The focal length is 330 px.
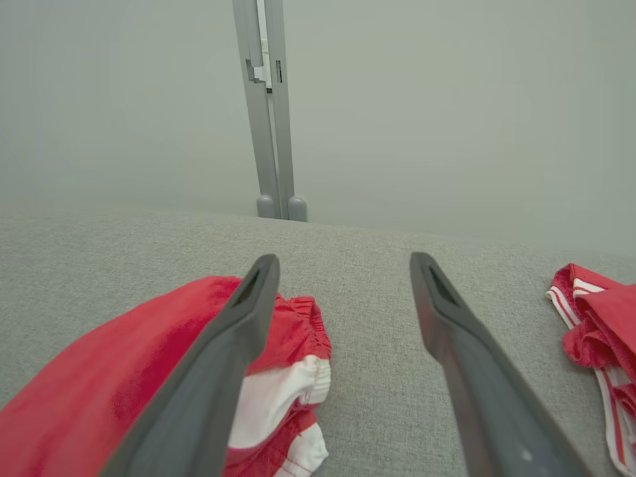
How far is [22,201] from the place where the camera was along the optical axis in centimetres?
44.8

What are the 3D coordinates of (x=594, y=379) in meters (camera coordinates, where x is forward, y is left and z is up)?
(0.208, -0.187, -0.095)

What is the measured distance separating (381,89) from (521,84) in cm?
22.5

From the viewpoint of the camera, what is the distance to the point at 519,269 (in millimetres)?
311

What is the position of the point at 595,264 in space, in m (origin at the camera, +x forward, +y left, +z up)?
(0.323, -0.289, -0.027)

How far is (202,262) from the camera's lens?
31.7 centimetres

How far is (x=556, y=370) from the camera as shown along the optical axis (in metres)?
0.215

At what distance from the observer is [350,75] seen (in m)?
0.555

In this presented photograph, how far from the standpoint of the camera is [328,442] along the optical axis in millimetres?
183

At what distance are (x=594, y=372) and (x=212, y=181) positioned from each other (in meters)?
0.702

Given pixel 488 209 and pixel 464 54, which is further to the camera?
pixel 488 209

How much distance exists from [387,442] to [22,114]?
97.0 cm

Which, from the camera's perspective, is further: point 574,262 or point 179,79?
point 179,79

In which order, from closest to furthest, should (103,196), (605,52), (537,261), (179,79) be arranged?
1. (537,261)
2. (605,52)
3. (179,79)
4. (103,196)

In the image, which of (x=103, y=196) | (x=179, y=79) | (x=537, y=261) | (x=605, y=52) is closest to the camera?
(x=537, y=261)

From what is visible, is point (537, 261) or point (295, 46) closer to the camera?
point (537, 261)

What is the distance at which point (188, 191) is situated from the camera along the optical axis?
2.490 ft

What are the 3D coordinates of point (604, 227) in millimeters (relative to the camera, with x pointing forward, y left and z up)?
(605, -561, 21)

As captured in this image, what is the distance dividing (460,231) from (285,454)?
605 mm

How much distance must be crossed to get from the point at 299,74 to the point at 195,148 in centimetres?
27.2

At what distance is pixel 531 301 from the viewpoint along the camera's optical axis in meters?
0.273

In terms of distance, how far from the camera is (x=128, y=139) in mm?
712

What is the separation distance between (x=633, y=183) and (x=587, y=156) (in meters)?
0.109
